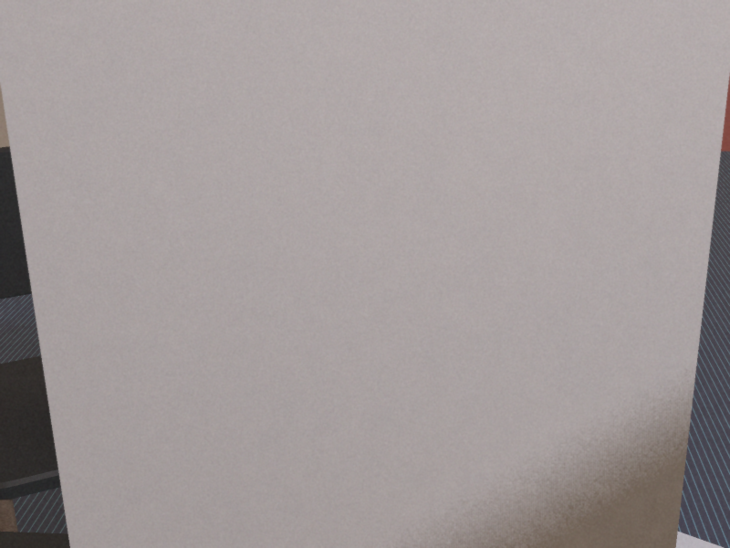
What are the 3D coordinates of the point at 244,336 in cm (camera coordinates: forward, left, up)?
(31.4, 3.8, -2.0)

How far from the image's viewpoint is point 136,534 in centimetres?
32.9

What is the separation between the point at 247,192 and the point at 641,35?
0.132 metres

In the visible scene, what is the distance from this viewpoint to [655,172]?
1.084ft

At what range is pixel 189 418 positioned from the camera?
1.046ft

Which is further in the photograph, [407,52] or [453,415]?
[453,415]

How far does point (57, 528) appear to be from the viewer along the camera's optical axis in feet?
6.924

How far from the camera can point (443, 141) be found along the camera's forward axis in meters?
0.308

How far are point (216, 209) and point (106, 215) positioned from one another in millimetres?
32

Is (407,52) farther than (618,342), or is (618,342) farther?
(618,342)

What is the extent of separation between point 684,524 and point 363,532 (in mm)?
1903

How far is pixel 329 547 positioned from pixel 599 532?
105 millimetres

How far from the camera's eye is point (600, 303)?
34.3cm

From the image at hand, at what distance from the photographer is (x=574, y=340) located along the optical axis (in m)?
0.346

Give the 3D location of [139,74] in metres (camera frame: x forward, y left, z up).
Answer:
(0.278, 0.063, 0.055)

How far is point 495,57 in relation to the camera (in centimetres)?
30.3

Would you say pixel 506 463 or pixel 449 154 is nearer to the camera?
pixel 449 154

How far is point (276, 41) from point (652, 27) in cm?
11.9

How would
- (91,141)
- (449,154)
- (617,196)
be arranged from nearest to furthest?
1. (91,141)
2. (449,154)
3. (617,196)

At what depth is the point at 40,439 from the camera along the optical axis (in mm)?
1552

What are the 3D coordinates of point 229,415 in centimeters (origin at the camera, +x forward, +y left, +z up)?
(32.2, 4.4, -4.5)

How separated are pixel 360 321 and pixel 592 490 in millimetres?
118

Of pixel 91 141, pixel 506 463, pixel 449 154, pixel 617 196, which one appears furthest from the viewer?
pixel 506 463
